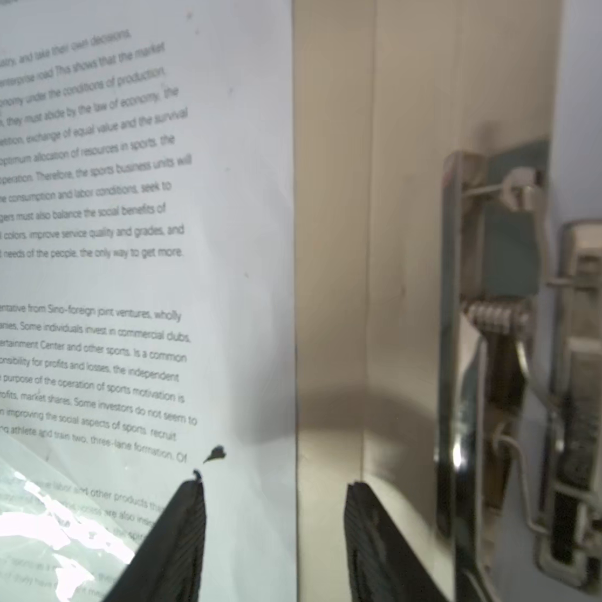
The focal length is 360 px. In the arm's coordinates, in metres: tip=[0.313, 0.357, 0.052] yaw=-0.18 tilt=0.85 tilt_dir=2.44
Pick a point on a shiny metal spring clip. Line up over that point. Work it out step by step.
Shiny metal spring clip: pixel (484, 341)
Where the gripper would land: (327, 465)
Offset right in the image ≈ 0.041 m
Offset up in the image ≈ 0.041 m
Image right, in the arm's axes = (cos(yaw), sin(yaw)) = (cos(-0.18), sin(-0.18)) = (0.984, -0.179)
Image up, in the arm's axes = (-sin(yaw), cos(yaw)) = (0.179, 0.984)
Move = offset right · image right + offset up · image up = 0.041 · (0.984, -0.179) + 0.041 · (0.179, 0.984) = (0.048, 0.033) m
Target = tip + move = (0.313, 0.357) + (0.048, 0.033) = (0.361, 0.390) m
Distance to move = √(0.048² + 0.033²) = 0.058 m
Lined up before the move (within 0.02 m)? 0.058 ≥ 0.02, so no
